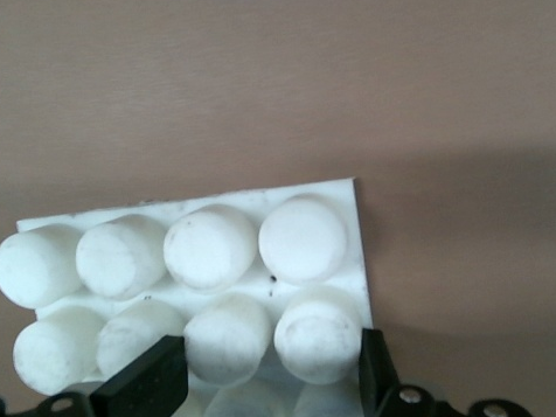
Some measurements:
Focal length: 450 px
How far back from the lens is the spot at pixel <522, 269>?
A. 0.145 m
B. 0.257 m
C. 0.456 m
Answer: A
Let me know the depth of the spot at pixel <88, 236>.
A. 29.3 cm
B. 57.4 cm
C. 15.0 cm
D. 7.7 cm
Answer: C
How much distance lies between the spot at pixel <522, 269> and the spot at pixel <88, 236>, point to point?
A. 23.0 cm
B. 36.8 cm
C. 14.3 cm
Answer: C
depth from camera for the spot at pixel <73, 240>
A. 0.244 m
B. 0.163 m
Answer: B
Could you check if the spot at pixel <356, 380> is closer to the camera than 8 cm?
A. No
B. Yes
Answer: A
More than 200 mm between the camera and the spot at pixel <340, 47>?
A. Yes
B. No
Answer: B
